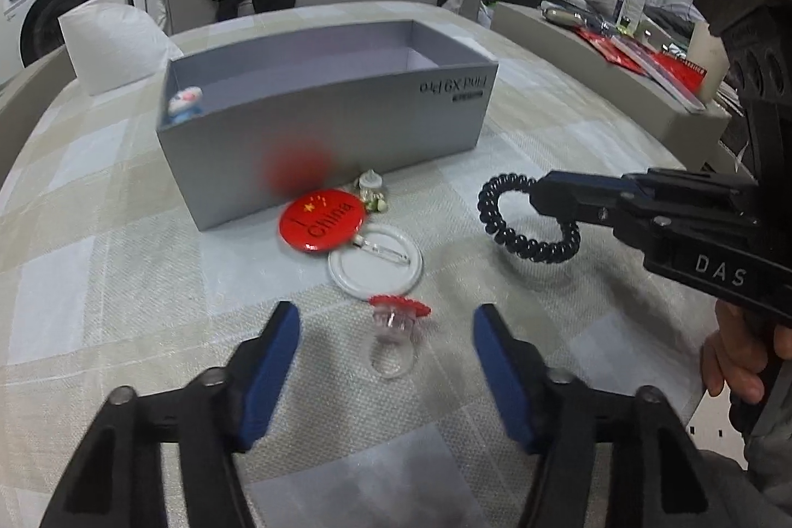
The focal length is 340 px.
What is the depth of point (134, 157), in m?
0.192
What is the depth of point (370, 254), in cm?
15.2
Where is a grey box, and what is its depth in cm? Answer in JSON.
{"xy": [306, 110], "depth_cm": 13.8}
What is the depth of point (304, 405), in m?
0.107
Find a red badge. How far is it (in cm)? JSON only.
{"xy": [322, 221], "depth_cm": 15.6}
